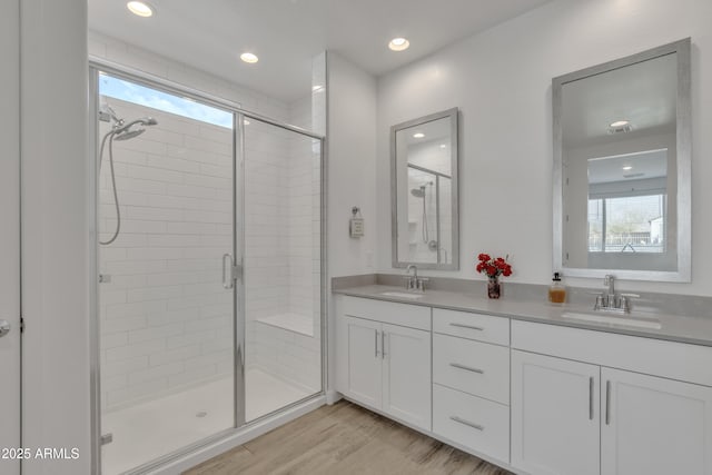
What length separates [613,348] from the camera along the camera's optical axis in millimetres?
1481

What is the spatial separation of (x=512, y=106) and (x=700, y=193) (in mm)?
1125

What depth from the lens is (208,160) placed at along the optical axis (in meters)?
2.43

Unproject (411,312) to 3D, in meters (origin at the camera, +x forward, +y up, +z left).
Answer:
(2.17, -0.48, -0.35)

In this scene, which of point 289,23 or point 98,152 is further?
point 289,23

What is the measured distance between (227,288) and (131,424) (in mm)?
1049

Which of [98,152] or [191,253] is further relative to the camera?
[191,253]

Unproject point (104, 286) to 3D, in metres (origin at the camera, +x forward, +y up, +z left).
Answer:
(2.00, -0.29, 1.49)

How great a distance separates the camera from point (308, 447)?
2.07 metres

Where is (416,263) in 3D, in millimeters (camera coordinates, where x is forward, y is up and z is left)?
(2785, -211, -500)

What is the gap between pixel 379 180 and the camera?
3.06 meters

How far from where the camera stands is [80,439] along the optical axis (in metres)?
1.08

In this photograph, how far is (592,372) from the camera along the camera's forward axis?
5.00 ft

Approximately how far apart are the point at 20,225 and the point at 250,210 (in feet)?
4.97

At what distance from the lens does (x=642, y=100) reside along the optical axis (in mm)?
1861

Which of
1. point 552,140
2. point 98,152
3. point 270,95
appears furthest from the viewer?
point 270,95

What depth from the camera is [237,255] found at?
88.2 inches

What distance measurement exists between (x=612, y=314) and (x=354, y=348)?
5.27 ft

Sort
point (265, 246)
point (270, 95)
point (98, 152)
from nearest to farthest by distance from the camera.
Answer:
point (98, 152) → point (265, 246) → point (270, 95)

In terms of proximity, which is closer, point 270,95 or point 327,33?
point 327,33

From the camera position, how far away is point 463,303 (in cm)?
207

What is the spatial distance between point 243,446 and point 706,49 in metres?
3.34

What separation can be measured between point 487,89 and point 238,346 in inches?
98.5
